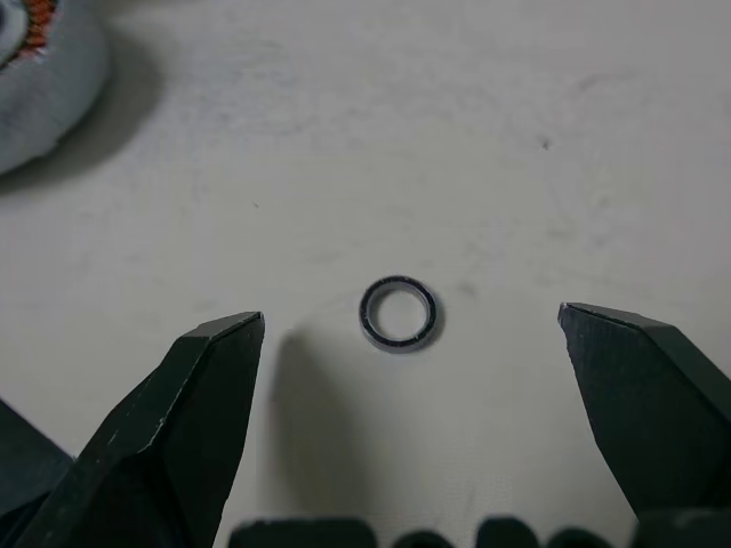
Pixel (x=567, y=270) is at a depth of 4.7 inches.
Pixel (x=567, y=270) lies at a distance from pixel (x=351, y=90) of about 3.6 inches.
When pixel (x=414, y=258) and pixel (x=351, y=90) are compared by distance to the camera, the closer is pixel (x=414, y=258).
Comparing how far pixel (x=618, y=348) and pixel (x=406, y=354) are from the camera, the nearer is pixel (x=618, y=348).
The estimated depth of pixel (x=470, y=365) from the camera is 4.3 inches.
